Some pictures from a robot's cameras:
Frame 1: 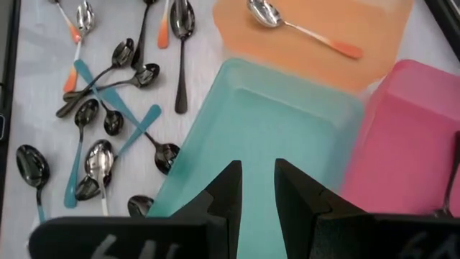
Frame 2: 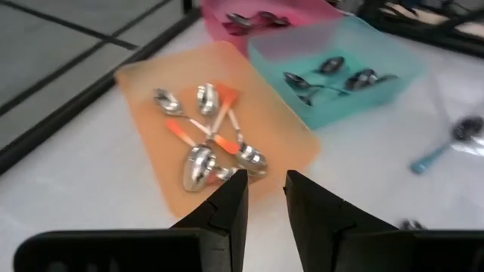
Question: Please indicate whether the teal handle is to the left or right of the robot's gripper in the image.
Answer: right

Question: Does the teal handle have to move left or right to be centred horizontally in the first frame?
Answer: right

